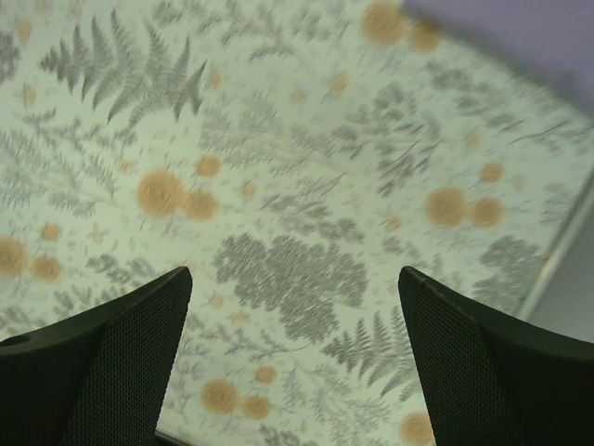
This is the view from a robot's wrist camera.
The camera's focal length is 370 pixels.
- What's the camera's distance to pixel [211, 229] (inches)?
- Close to 14.2 in.
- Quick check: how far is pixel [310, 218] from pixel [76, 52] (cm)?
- It's about 27.0 cm.
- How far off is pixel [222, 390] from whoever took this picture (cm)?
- About 38.4 cm.
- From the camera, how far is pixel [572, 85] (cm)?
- 34.0 cm from the camera.
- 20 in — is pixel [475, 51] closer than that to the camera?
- yes
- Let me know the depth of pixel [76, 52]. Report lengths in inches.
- 13.3 in, roughly.
